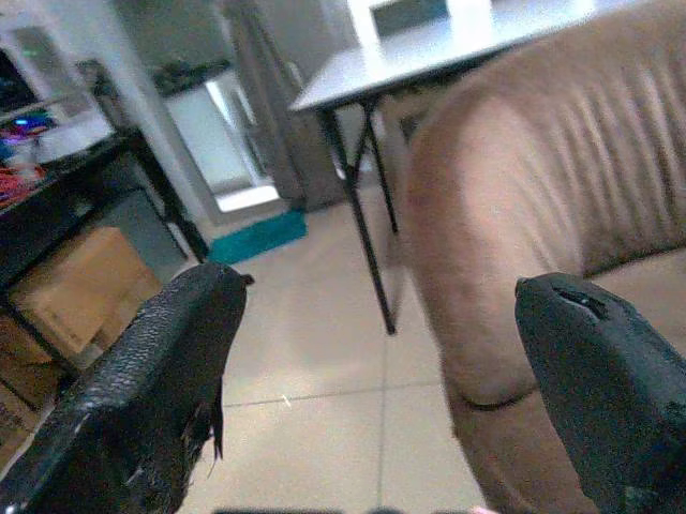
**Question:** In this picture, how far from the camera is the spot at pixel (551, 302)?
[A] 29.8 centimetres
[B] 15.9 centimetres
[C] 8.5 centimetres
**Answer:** [C]

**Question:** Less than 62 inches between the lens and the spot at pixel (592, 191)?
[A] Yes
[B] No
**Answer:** [A]

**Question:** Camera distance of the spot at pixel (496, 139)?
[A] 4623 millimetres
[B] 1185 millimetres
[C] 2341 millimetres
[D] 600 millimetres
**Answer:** [D]

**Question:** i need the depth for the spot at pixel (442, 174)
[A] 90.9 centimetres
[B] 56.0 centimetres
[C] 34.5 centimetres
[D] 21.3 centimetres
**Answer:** [B]

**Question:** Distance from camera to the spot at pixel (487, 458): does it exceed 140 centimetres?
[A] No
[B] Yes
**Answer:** [A]

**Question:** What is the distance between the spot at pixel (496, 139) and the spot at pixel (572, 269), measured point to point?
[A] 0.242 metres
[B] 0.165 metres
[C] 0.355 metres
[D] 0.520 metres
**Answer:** [A]

